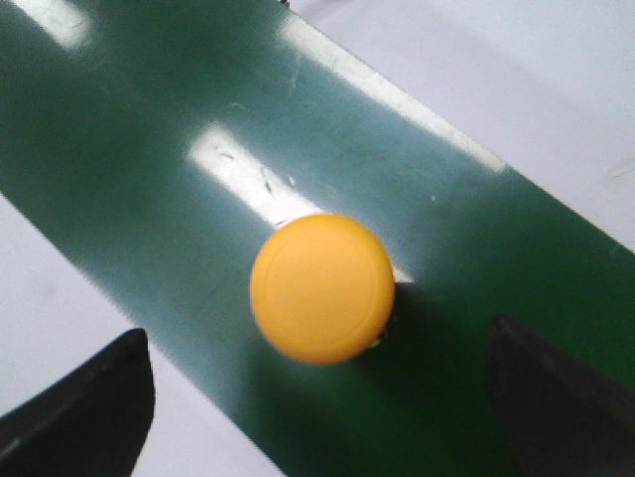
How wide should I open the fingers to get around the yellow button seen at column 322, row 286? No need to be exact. 0.04 meters
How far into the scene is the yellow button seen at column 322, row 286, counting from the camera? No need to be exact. 0.12 meters
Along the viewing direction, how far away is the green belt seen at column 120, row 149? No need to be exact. 0.22 meters
